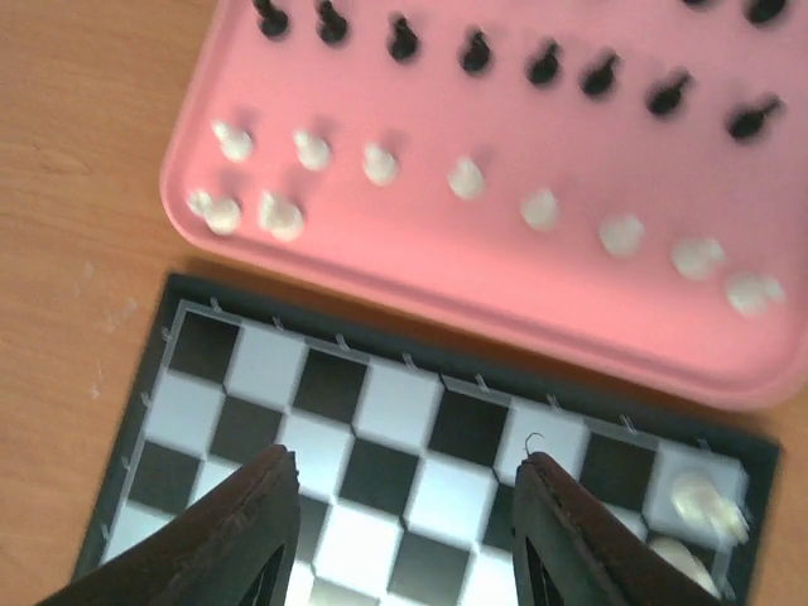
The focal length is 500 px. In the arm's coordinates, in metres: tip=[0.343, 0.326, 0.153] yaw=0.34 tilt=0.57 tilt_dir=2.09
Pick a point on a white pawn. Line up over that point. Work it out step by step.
White pawn: pixel (234, 142)
Going straight down, the gripper lands at: (443, 409)
Error right in the image ≈ -0.103 m
Error up in the image ≈ 0.128 m
Image right, in the arm's axes = (cos(yaw), sin(yaw)) = (cos(0.34), sin(0.34)) = (0.943, 0.333)
Image up, in the arm's axes = (-sin(yaw), cos(yaw)) = (-0.333, 0.943)
Move = error right × image right + error up × image up = -0.103 × (0.943, 0.333) + 0.128 × (-0.333, 0.943) = (-0.140, 0.086) m
Target = tip + move = (0.343, 0.326) + (-0.140, 0.086) = (0.203, 0.412) m
Distance to move = √((-0.140)² + 0.086²) = 0.164 m
Lined up already (within 0.02 m)? 0.164 ≥ 0.02, so no
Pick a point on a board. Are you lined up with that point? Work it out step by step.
Board: pixel (410, 434)
Going straight down, the gripper lands at: (443, 409)
Error right in the image ≈ -0.014 m
Error up in the image ≈ -0.011 m
Image right, in the arm's axes = (cos(yaw), sin(yaw)) = (cos(0.34), sin(0.34)) = (0.943, 0.333)
Image up, in the arm's axes = (-sin(yaw), cos(yaw)) = (-0.333, 0.943)
Move = error right × image right + error up × image up = -0.014 × (0.943, 0.333) + (-0.011) × (-0.333, 0.943) = (-0.010, -0.015) m
Target = tip + move = (0.343, 0.326) + (-0.010, -0.015) = (0.333, 0.311) m
Distance to move = √((-0.010)² + (-0.015)²) = 0.018 m
Lined up (within 0.02 m)? 0.018 < 0.02, so yes
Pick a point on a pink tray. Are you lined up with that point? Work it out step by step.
Pink tray: pixel (410, 246)
Going straight down, the gripper lands at: (443, 409)
Error right in the image ≈ -0.017 m
Error up in the image ≈ 0.076 m
Image right, in the arm's axes = (cos(yaw), sin(yaw)) = (cos(0.34), sin(0.34)) = (0.943, 0.333)
Image up, in the arm's axes = (-sin(yaw), cos(yaw)) = (-0.333, 0.943)
Move = error right × image right + error up × image up = -0.017 × (0.943, 0.333) + 0.076 × (-0.333, 0.943) = (-0.041, 0.066) m
Target = tip + move = (0.343, 0.326) + (-0.041, 0.066) = (0.302, 0.392) m
Distance to move = √((-0.041)² + 0.066²) = 0.078 m
Lined up (within 0.02 m)? 0.078 ≥ 0.02, so no
